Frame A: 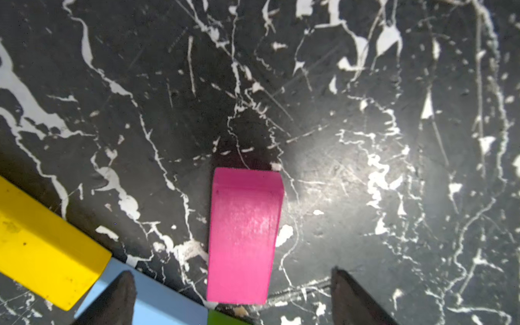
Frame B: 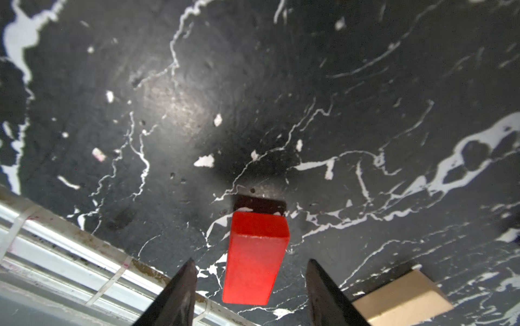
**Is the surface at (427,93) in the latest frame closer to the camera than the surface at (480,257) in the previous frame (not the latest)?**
Yes

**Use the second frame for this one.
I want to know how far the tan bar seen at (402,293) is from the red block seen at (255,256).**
~10.9 cm

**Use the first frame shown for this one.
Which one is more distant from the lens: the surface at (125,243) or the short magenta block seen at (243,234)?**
The surface at (125,243)

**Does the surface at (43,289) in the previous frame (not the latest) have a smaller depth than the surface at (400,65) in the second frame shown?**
No

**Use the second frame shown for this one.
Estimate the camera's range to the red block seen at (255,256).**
~9.5 cm

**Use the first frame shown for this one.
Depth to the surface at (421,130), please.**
~11.5 cm

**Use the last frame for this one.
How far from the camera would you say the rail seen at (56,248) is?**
~11.6 cm

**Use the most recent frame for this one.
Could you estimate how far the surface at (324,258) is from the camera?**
~11.9 cm

